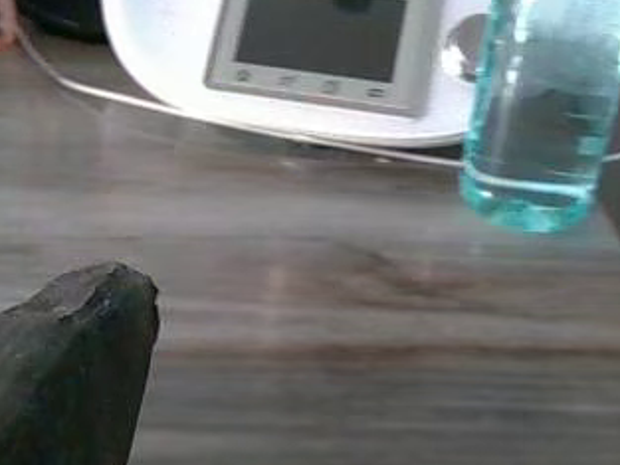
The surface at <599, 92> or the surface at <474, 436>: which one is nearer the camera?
The surface at <474, 436>
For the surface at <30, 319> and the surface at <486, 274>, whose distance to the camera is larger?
The surface at <486, 274>
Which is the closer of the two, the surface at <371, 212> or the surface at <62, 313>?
The surface at <62, 313>
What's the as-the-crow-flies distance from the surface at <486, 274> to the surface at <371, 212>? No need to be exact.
About 71 millimetres
